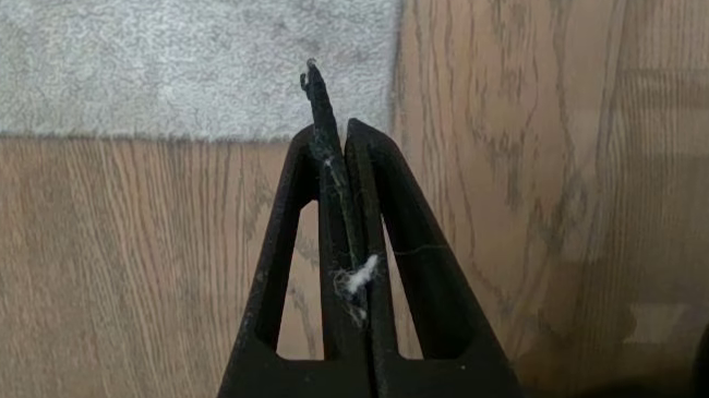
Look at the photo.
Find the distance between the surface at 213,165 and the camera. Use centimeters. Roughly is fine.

50cm.

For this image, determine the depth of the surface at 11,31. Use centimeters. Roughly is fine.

44cm.

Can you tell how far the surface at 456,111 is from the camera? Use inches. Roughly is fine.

19in.

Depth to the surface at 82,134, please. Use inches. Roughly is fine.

18in.

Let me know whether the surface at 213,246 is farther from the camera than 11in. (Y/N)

Y.

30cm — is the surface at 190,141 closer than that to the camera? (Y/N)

N.

